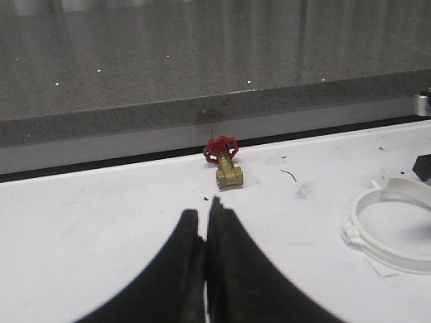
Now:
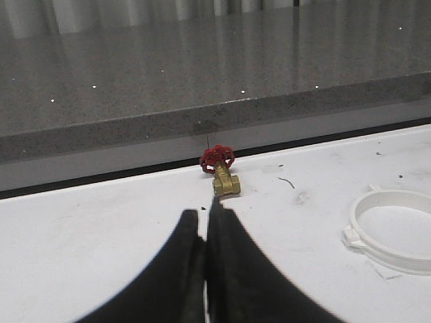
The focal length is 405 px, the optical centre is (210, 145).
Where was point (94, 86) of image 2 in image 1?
[98, 70]
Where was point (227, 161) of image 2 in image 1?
[231, 151]
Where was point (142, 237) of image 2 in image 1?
[145, 225]
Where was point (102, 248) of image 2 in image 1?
[105, 236]
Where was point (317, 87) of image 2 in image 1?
[323, 80]
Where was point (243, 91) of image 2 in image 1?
[249, 81]
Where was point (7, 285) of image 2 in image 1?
[12, 269]
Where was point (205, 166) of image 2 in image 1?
[209, 156]
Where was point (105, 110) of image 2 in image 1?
[110, 96]
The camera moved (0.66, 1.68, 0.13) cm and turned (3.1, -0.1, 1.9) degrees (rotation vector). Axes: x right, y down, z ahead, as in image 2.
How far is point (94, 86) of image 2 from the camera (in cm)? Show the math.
In image 1: (98, 70)
Lens distortion: small
With the camera's turn undone = (98, 70) rotated by (-3.1, 0.1, -1.9) degrees = (98, 96)
Disparity in y = 96 − 86 = 10 px
Pixels from centre = 96 − 145 = -49 px
Depth = (focal length × move down − pixels from centre × move ahead) ÷ disparity = (405 × 1.68 − (-49) × 0.13) ÷ 10 = (680.4 − (-6.37)) ÷ 10 = 686.77 ÷ 10 = 68.7 cm
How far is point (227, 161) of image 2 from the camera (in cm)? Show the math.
In image 1: (231, 151)
Lens distortion: small
With the camera's turn undone = (231, 151) rotated by (-3.1, 0.1, -1.9) degrees = (232, 172)
Disparity in y = 172 − 161 = 11 px
Pixels from centre = 172 − 145 = 27 px
Depth = (focal length × move down − pixels from centre × move ahead) ÷ disparity = (405 × 1.68 − 27 × 0.13) ÷ 11 = (680.4 − 3.51) ÷ 11 = 676.89 ÷ 11 = 61.5 cm
